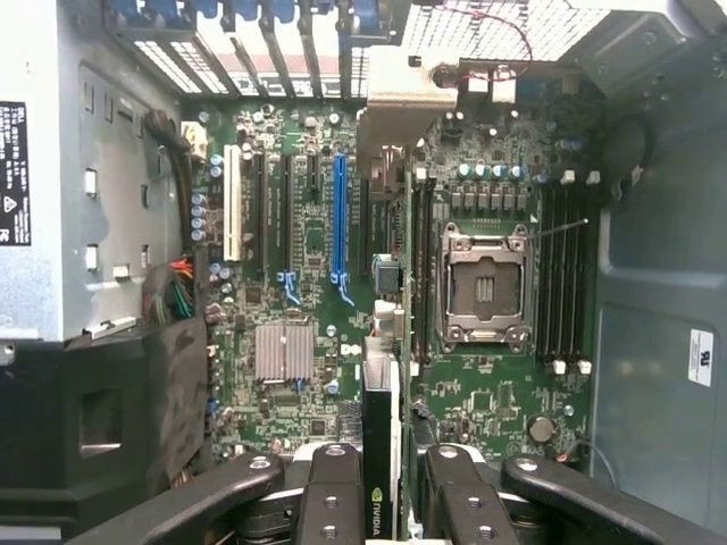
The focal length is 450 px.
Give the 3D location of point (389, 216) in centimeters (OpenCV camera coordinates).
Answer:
(2.1, -4.8, 34.9)

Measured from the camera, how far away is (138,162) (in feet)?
0.911

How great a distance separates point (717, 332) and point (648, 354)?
6.0 cm

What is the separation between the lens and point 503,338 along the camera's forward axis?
0.355 m

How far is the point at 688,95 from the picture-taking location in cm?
26.1

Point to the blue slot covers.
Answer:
(278,13)

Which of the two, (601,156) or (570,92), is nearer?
(570,92)

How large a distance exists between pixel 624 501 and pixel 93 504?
0.237 meters

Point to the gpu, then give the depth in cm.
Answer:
[378,432], 12.4 cm

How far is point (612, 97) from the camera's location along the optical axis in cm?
30.4

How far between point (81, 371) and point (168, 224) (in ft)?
0.465

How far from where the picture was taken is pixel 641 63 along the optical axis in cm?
25.8

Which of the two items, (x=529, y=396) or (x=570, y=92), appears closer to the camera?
(x=570, y=92)

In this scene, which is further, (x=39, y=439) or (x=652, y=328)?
(x=652, y=328)

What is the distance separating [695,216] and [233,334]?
0.321 metres

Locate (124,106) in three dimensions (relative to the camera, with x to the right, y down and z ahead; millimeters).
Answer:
(-139, -100, 259)

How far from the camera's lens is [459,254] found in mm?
349

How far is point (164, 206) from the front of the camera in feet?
1.037

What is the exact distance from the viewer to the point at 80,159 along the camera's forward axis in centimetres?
21.8
